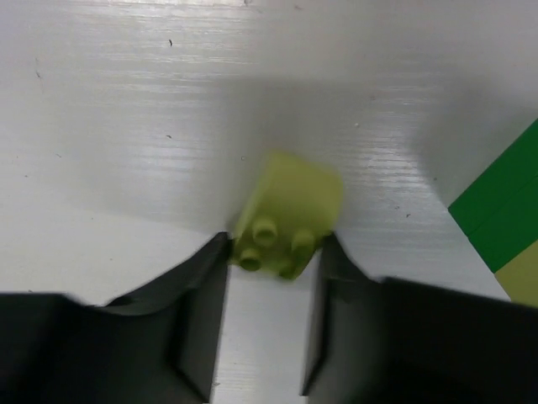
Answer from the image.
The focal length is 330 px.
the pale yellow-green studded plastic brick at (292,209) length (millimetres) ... 48
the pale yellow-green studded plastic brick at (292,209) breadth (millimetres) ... 34
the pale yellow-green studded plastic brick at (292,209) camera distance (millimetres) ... 131
